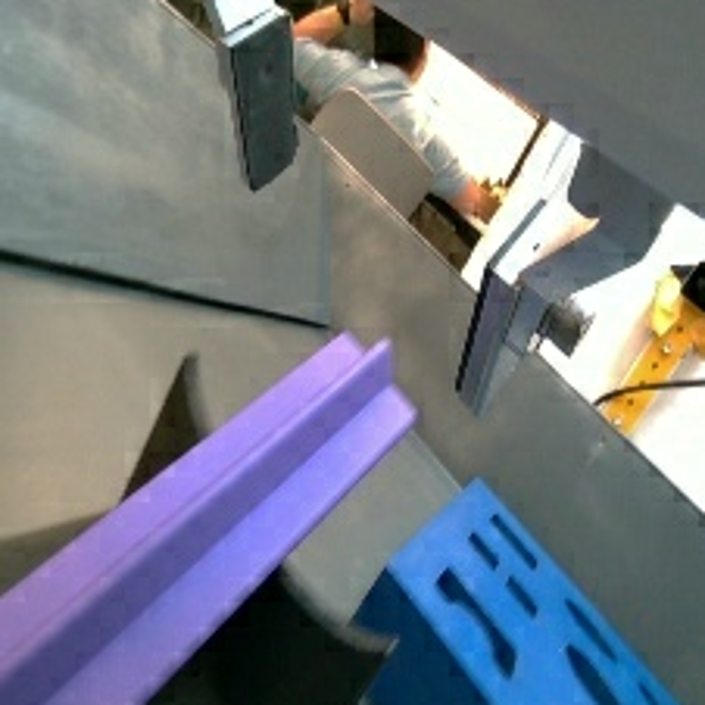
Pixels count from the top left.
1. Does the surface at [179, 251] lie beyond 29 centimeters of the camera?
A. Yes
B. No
A
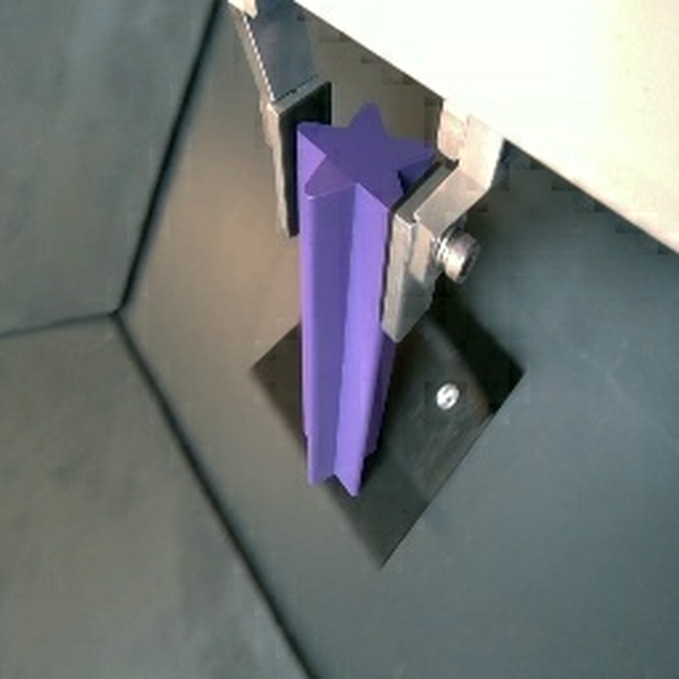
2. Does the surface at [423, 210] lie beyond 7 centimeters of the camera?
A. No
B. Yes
B
